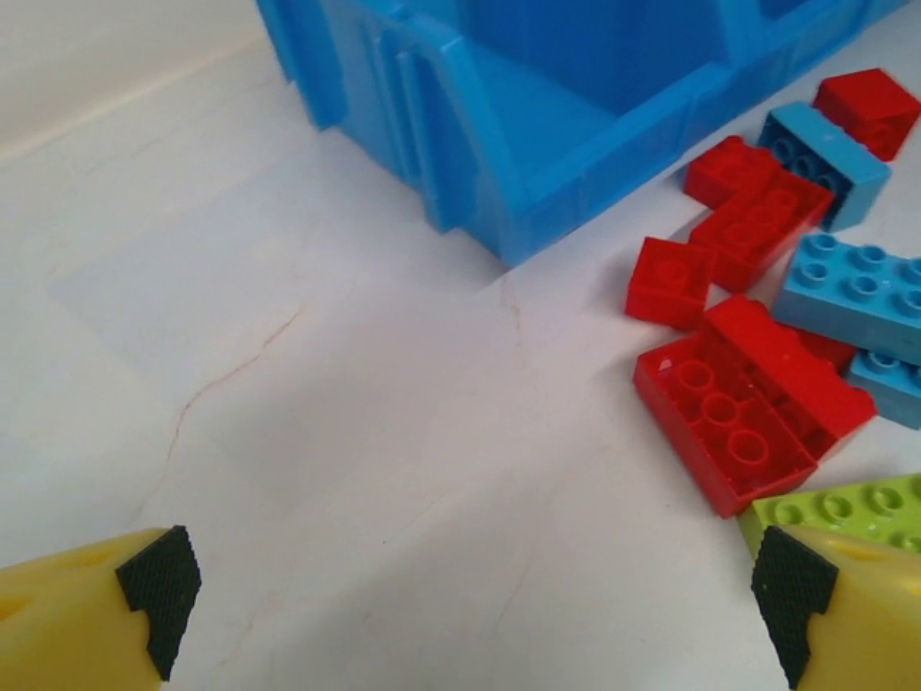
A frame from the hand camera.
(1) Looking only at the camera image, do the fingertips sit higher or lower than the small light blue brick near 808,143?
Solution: Lower
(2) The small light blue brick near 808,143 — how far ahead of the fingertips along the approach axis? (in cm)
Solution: 21.3 centimeters
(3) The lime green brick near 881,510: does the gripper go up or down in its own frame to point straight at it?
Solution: Down
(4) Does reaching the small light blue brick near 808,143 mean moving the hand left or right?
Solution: Right
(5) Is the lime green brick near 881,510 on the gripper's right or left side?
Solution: Right
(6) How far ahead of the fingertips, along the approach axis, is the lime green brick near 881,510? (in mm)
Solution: 69 millimeters
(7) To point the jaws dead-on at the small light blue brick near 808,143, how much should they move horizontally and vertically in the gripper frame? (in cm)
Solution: Right by 16.2 centimeters, up by 4.3 centimeters
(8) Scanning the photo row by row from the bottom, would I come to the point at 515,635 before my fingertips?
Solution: Yes
